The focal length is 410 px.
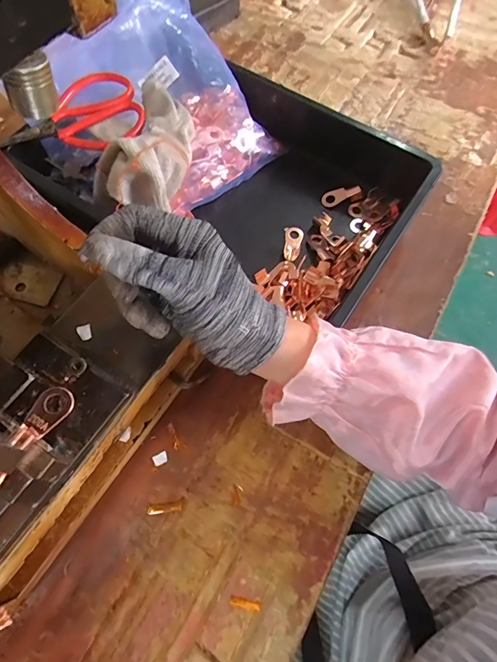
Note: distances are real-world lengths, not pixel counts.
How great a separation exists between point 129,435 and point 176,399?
0.05m

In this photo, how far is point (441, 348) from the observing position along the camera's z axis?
298 mm

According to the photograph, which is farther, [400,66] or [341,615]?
[400,66]

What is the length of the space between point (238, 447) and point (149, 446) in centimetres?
7.6

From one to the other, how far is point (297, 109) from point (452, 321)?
2.860ft

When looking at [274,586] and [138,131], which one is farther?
[138,131]

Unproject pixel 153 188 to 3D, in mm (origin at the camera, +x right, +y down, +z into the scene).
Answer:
(-84, -127, 357)

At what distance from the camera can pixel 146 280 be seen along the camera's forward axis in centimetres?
22.9

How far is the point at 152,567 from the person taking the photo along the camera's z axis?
1.035ft

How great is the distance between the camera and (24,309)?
1.231ft

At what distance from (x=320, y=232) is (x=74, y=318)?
0.26 metres

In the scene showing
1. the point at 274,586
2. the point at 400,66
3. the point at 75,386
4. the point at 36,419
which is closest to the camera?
the point at 36,419

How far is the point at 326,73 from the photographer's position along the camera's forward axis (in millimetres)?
538

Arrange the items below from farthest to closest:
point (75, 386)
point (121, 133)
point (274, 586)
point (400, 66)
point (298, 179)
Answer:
1. point (400, 66)
2. point (298, 179)
3. point (121, 133)
4. point (274, 586)
5. point (75, 386)

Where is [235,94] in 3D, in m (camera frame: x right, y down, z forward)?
(-0.014, -0.263, 0.445)

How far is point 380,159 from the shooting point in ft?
1.39

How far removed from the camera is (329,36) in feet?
1.86

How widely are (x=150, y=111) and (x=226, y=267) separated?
25.0 cm

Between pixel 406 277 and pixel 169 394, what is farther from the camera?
pixel 406 277

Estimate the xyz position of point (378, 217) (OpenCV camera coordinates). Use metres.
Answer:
(0.137, -0.120, 0.430)

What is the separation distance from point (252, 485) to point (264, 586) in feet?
0.23

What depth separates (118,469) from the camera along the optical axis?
1.084ft

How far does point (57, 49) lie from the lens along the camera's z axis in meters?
0.44
